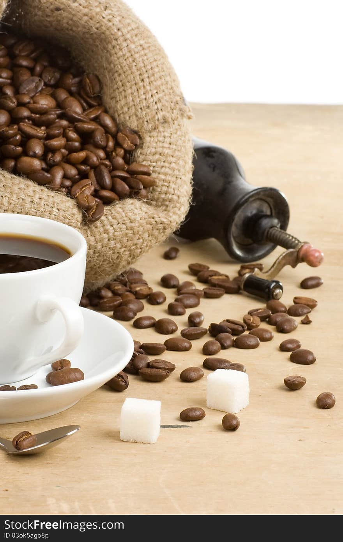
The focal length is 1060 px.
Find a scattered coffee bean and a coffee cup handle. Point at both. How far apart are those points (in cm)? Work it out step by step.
Scattered coffee bean: at (154, 374), depth ~ 45.3 cm
Coffee cup handle: at (69, 322), depth ~ 39.7 cm
Offset in the image plane ~ 4.0 cm
Depth offset = 45.3 - 39.7 = 5.6 cm
Straight-line distance = sqrt(offset in the image plane**2 + depth offset**2) = sqrt(4.0**2 + 5.6**2) = 6.9 cm
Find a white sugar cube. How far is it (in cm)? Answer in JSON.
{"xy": [140, 420], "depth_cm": 40.6}
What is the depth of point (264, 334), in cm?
50.4
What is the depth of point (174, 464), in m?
0.40
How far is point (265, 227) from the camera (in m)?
0.60
